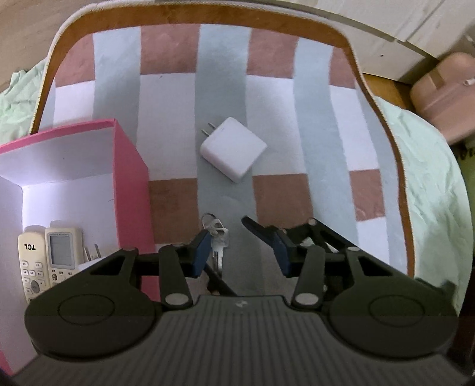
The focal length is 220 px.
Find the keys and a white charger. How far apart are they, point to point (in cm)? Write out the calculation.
Keys: pixel (217, 235), depth ≈ 23.1 cm
White charger: pixel (233, 153), depth ≈ 23.3 cm
Gap in the image plane ≈ 8.8 cm
Depth gap = 23.3 − 23.1 = 0.2 cm
Straight-line distance = √(gap in the image plane² + depth gap²) = √(8.8² + 0.2²) = 8.8 cm
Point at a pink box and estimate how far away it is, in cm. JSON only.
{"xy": [131, 184], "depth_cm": 16.2}
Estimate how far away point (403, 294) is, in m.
0.052
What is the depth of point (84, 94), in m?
0.221
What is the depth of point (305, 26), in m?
0.235
